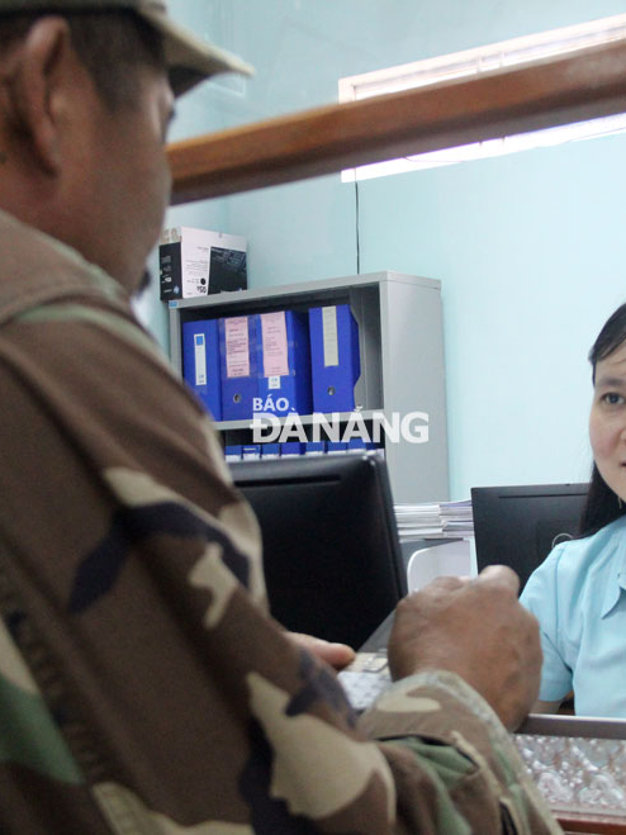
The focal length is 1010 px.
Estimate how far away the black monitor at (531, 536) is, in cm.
167.8
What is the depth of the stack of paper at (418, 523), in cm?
140.1
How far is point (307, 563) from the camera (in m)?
0.870
